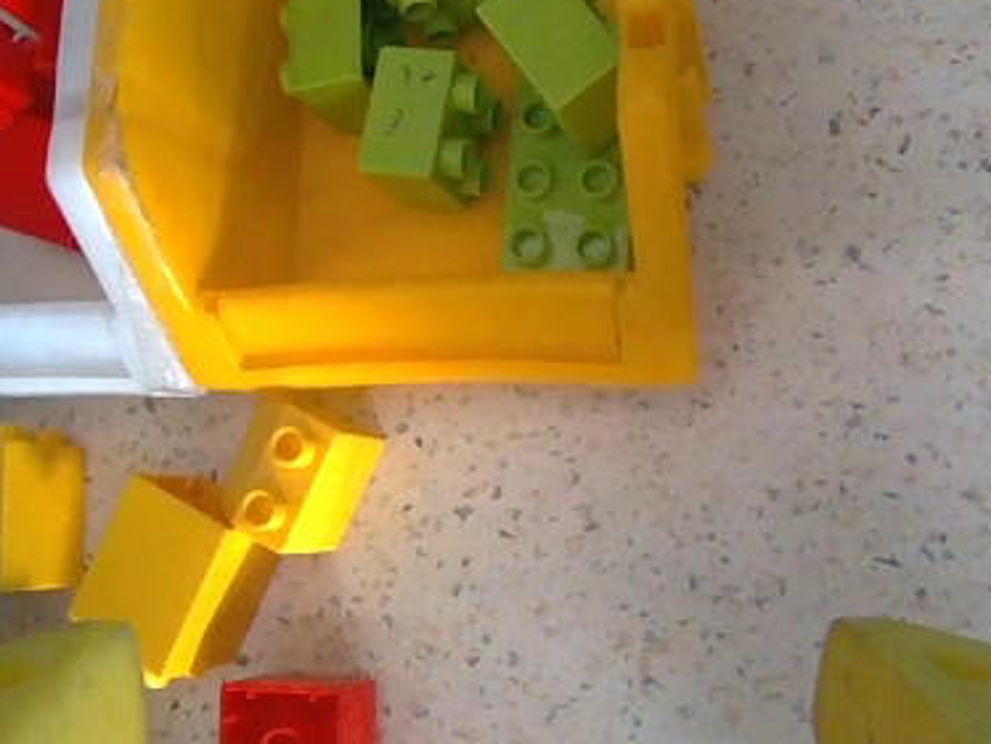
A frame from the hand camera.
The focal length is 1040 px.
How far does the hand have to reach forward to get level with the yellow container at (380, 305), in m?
approximately 0.132 m
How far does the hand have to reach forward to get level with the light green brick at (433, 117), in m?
approximately 0.166 m
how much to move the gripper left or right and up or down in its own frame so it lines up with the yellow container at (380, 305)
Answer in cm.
2.0 cm left; 3.1 cm down
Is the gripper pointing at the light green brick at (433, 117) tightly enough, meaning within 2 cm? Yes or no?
yes
